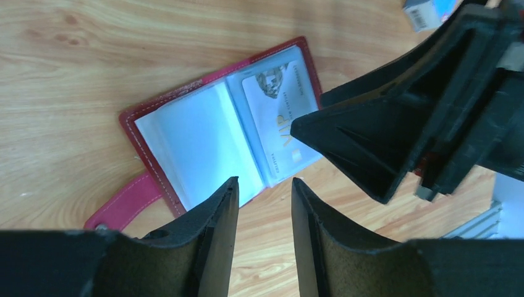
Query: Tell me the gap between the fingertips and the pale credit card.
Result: 9.0 cm
